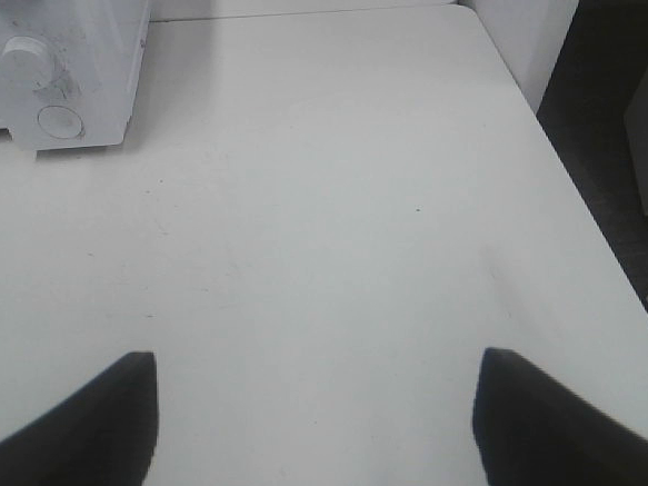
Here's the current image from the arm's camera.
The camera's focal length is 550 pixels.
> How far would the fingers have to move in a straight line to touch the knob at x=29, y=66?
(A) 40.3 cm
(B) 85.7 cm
A
